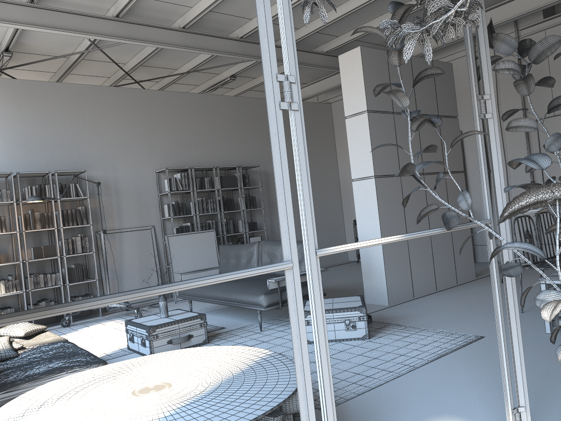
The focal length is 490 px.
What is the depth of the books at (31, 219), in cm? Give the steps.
Edges: (30, 209), (33, 229)
True size ≈ 30.2 cm
Size in pixels = √((33 − 30)² + (229 − 209)²) = 20 px
Depth = focal length × true size ÷ size in pixels = 490 × 30.2 ÷ 20 = 739.9 cm
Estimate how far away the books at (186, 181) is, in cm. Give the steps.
Edges: (185, 172), (186, 189)
True size ≈ 31.3 cm
Size in pixels = √((186 − 185)² + (189 − 172)²) = 17 px
Depth = focal length × true size ÷ size in pixels = 490 × 31.3 ÷ 17 = 902.2 cm
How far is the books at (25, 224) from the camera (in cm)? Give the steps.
Edges: (20, 214), (22, 231)
True size ≈ 24.1 cm
Size in pixels = √((22 − 20)² + (231 − 214)²) = 17 px
Depth = focal length × true size ÷ size in pixels = 490 × 24.1 ÷ 17 = 694.6 cm
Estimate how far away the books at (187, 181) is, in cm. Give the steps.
Edges: (186, 172), (188, 189)
True size ≈ 31.8 cm
Size in pixels = √((188 − 186)² + (189 − 172)²) = 17 px
Depth = focal length × true size ÷ size in pixels = 490 × 31.8 ÷ 17 = 916.6 cm
